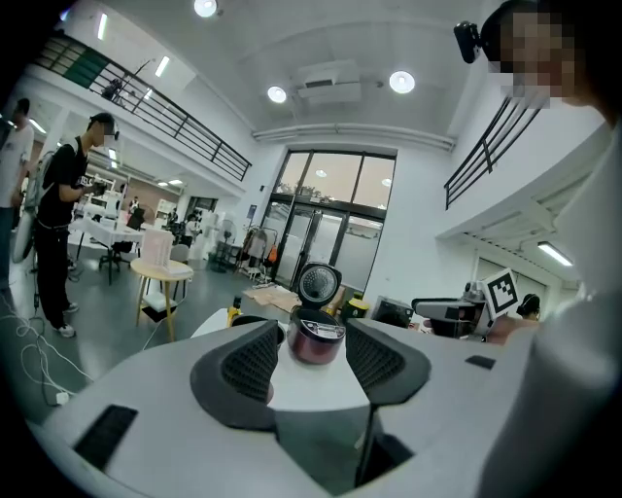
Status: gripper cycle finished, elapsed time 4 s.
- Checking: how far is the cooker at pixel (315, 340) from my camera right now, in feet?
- approx. 1.8 ft
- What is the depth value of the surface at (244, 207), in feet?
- approx. 14.6 ft
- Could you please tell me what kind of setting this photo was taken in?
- A large indoor workshop or lab
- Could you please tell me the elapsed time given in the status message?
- The elapsed time reported is 4 s.
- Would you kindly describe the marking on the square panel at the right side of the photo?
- It has a black and white square marker pattern, similar to a fiducial tag.
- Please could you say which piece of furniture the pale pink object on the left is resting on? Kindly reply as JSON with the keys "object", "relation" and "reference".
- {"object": "pale pink object", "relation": "on", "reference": "round wooden stool or small table"}
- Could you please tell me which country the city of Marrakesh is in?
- Morocco
